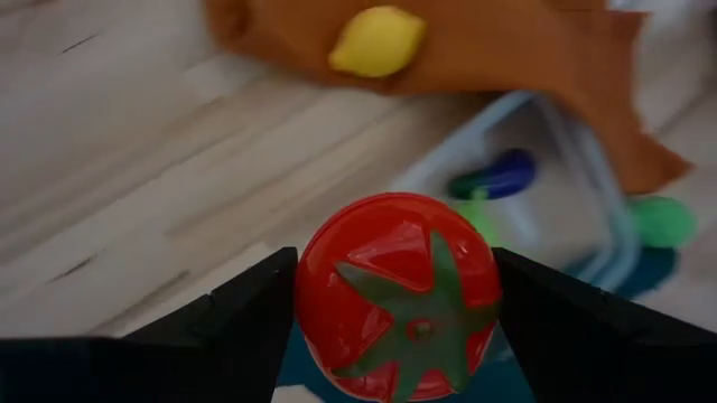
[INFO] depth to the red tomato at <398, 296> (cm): 8.1
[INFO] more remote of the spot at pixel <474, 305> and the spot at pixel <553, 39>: spot at pixel <553, 39>
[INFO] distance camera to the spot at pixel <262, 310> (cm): 7.7
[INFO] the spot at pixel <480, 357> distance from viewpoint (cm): 9.1
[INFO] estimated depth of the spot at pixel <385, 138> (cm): 28.0
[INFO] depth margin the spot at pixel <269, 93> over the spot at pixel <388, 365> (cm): 16.6
